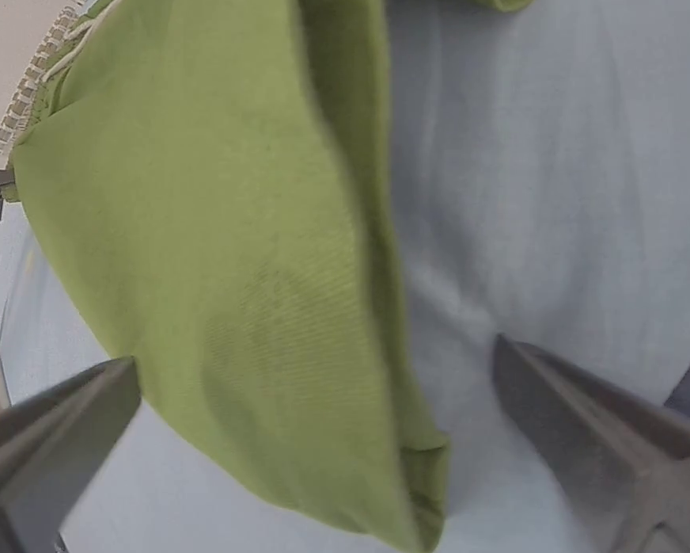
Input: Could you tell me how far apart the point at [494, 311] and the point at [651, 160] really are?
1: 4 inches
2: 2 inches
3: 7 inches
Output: 2: 2 inches
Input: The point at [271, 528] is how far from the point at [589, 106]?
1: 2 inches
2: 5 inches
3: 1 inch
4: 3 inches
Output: 2: 5 inches
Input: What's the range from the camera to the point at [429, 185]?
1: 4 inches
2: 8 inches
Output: 1: 4 inches
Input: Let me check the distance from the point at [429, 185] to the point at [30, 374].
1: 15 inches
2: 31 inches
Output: 1: 15 inches
